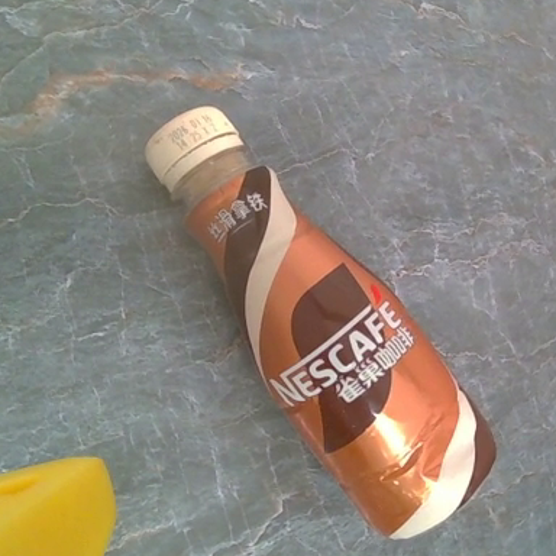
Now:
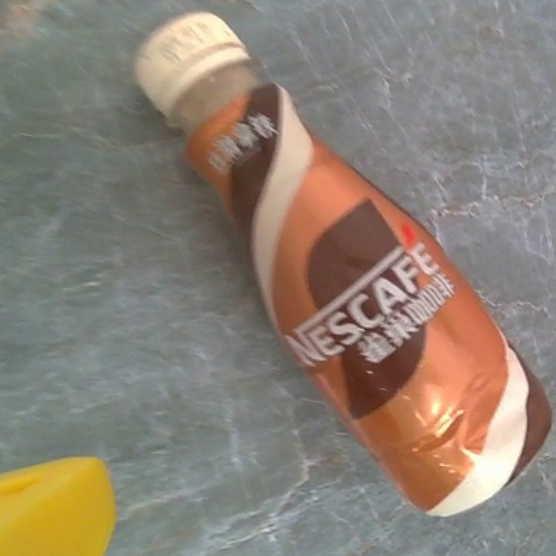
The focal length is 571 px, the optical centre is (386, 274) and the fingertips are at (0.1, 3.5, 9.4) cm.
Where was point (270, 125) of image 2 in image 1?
[261, 200]
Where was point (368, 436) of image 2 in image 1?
[339, 468]
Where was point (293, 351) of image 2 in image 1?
[276, 393]
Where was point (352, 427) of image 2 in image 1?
[325, 461]
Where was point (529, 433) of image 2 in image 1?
[477, 464]
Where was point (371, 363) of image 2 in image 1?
[345, 403]
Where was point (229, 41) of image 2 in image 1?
[228, 130]
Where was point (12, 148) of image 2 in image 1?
[35, 215]
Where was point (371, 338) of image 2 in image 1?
[346, 381]
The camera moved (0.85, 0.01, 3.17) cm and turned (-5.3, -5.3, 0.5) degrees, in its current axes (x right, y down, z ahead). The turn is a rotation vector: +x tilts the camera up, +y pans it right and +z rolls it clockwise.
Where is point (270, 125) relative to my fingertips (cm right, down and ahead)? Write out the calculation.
Match in image 1: (261, 200)
Lens distortion: small
Without the rotation = (261, 200) rotated by (5.3, 5.3, -0.5) degrees = (313, 148)
Disparity in x = 313 - 270 = 43 px
Pixels from centre = 313 - 386 = -73 px
Depth = (focal length × move right - pixels from centre × move ahead) / disparity = (571 × 0.85 - (-73) × 3.17) / 43 = (485.35 - (-231.41)) / 43 = 716.76 / 43 = 16.7 cm
Right of the camera = (x - centre x) × depth / focal length = (270 - 386) × 16.7 / 571 = -3.4 cm
Down from the camera = (y - centre y) × depth / focal length = (125 - 274) × 16.7 / 571 = -4.4 cm
Offset = (right, down, depth) - fingertips = (-3.4, -4.4, 16.7) - (0.1, 3.5, 9.4) = (-3.5, -7.9, 7.3) cm
If I closed now, would that point be between the fingertips? no
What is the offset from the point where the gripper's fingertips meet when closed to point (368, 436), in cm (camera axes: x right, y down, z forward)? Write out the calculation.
Match in image 1: (339, 468)
Lens distortion: small
Without the rotation = (339, 468) rotated by (5.3, 5.3, -0.5) degrees = (394, 410)
Disparity in x = 394 - 368 = 26 px
Pixels from centre = 394 - 386 = 8 px
Depth = (focal length × move right - pixels from centre × move ahead) / disparity = (571 × 0.85 - 8 × 3.17) / 26 = (485.35 - 25.36) / 26 = 459.99 / 26 = 17.7 cm
Right of the camera = (x - centre x) × depth / focal length = (368 - 386) × 17.7 / 571 = -0.6 cm
Down from the camera = (y - centre y) × depth / focal length = (436 - 274) × 17.7 / 571 = 5.0 cm
Offset = (right, down, depth) - fingertips = (-0.6, 5.0, 17.7) - (0.1, 3.5, 9.4) = (-0.7, 1.5, 8.3) cm
If I closed now, would that point be between the fingertips? no
